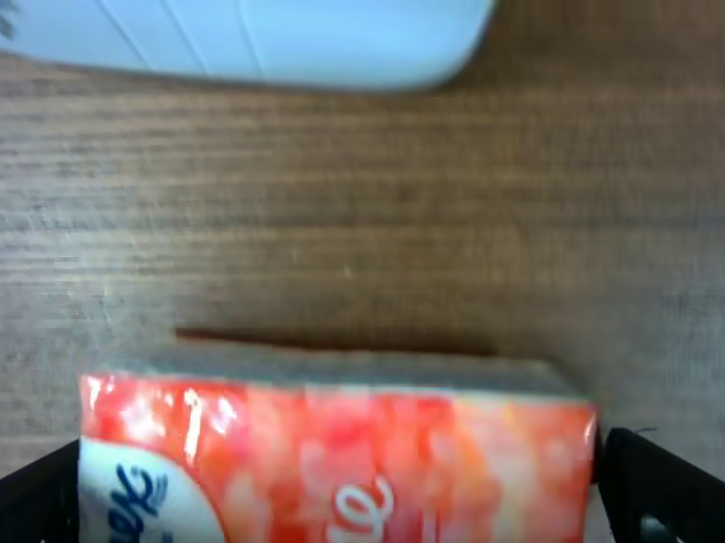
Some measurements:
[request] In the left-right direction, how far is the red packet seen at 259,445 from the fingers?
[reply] Close to 0.015 m to the left.
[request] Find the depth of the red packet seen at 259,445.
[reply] Roughly 0.073 m from the viewpoint.
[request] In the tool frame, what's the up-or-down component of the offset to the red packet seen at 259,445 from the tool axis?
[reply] 0.017 m up in the wrist view.
